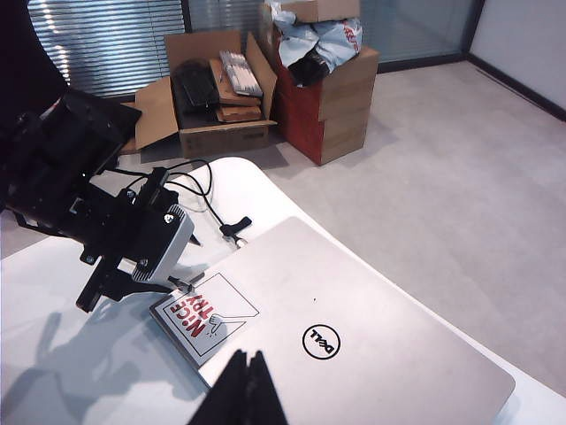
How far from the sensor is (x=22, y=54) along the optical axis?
1.29m

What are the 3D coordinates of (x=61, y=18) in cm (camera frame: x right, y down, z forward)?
(-101.9, -86.7, 180.9)

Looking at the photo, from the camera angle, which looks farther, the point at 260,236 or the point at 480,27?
the point at 480,27

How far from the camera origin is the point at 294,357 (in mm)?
413

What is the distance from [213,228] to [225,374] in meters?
0.50

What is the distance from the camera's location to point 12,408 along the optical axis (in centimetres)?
38.5

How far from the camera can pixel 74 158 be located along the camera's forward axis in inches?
13.84

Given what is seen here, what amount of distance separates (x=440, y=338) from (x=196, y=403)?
260 millimetres

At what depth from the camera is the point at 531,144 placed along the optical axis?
200.9 cm

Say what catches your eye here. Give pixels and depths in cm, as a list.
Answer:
- white table (53, 353): 42.9 cm

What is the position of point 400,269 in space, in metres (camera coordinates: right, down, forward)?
(0.392, 0.204, 1.409)

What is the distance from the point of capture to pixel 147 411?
1.272ft

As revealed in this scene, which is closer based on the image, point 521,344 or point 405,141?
point 521,344

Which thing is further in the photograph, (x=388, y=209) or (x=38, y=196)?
(x=388, y=209)

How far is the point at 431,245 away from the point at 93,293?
130.8 cm

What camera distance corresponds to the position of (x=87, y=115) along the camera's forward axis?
0.36 meters

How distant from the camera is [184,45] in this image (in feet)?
6.83

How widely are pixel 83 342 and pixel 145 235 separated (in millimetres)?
150
